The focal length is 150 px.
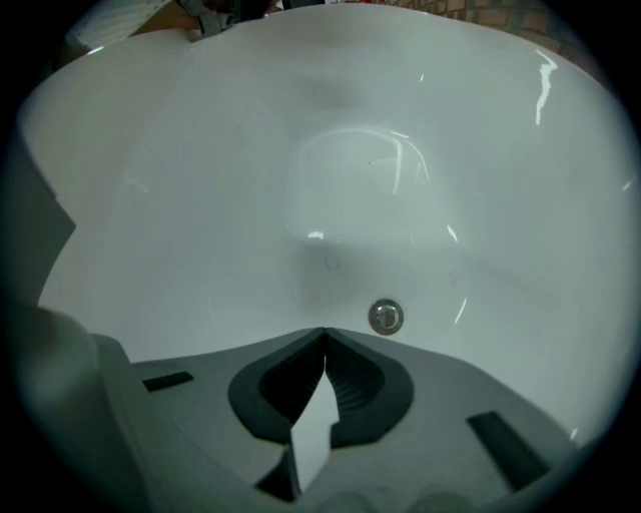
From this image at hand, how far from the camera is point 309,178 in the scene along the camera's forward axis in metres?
0.282

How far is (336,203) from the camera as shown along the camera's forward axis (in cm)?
27.8
